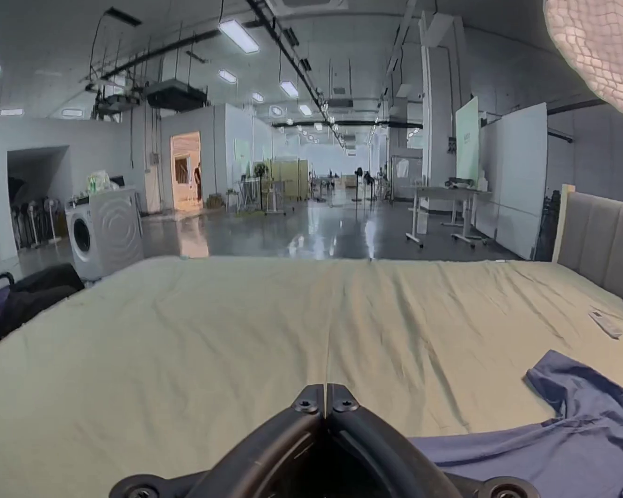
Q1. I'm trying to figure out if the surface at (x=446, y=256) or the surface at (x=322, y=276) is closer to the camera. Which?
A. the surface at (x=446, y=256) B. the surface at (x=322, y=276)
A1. B

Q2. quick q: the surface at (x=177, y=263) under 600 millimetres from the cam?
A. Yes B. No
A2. B

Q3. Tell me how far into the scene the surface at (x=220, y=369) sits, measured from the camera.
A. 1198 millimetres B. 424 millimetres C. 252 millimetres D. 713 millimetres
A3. B

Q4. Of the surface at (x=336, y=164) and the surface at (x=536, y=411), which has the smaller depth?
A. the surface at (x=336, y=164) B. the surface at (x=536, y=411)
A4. B

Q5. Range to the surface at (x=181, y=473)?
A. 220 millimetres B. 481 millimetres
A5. A

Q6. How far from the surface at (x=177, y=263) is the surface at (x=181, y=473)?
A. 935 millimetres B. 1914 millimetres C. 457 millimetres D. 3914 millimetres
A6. A

